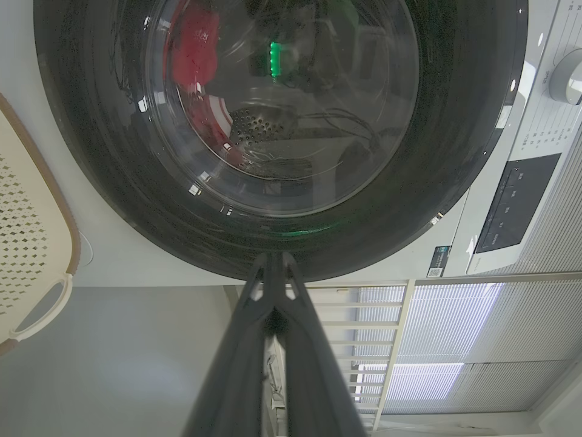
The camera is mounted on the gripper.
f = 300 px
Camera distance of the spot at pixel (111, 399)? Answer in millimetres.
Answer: 686 millimetres.
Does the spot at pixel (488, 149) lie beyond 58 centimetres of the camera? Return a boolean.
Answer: False
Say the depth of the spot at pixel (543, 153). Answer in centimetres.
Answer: 35.2 centimetres.
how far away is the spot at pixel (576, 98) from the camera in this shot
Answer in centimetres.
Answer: 32.6 centimetres.
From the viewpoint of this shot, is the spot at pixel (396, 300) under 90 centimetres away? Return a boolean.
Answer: False
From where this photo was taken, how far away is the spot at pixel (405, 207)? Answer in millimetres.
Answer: 386 millimetres.
